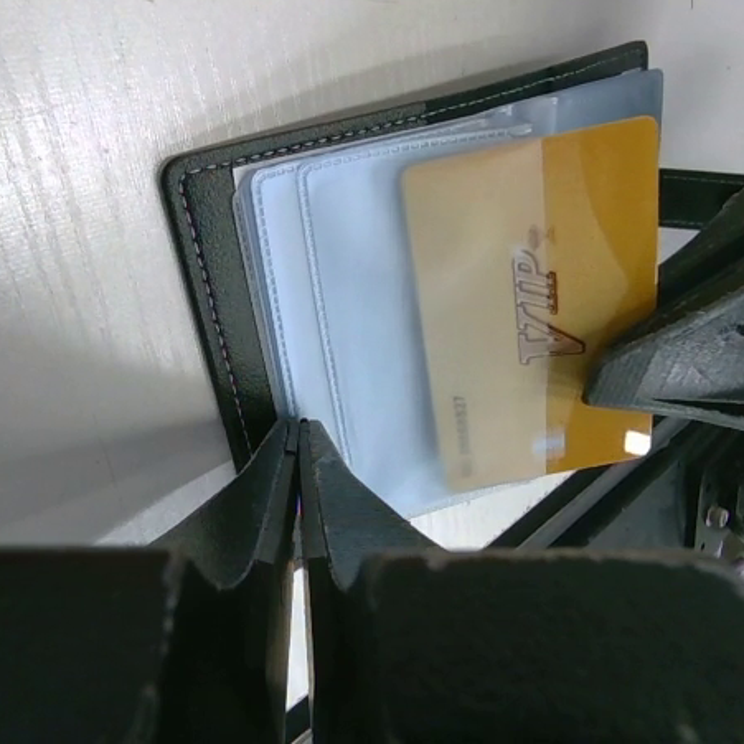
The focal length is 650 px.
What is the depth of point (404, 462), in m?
0.159
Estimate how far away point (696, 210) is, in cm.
20.6
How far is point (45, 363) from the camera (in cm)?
11.2
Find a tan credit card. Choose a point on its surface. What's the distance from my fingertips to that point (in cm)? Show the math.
Where the fingertips would meet: pixel (294, 432), depth ≈ 14.9 cm
Tan credit card: pixel (532, 233), depth ≈ 14.4 cm
Ahead = object depth - fingertip depth = 14.4 - 14.9 = -0.5 cm
Right of the fingertips ≈ 5.3 cm
Down from the fingertips ≈ -4.5 cm
Total distance = sqrt(ahead^2 + right^2 + down^2) = sqrt((-0.5)^2 + 5.3^2 + (-4.5)^2) = 7.0 cm
